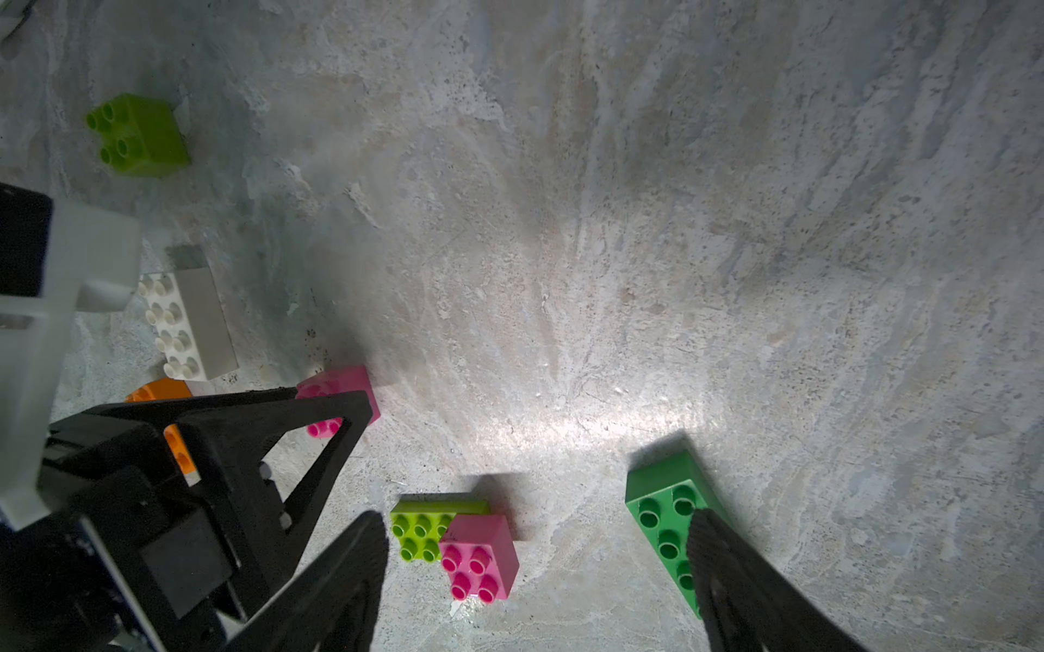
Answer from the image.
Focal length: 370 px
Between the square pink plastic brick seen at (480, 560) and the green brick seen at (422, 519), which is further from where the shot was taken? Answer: The green brick, I'd say.
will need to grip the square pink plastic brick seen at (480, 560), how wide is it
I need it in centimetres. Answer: Approximately 4 centimetres.
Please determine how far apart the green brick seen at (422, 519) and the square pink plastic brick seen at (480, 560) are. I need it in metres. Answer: Roughly 0.05 metres.
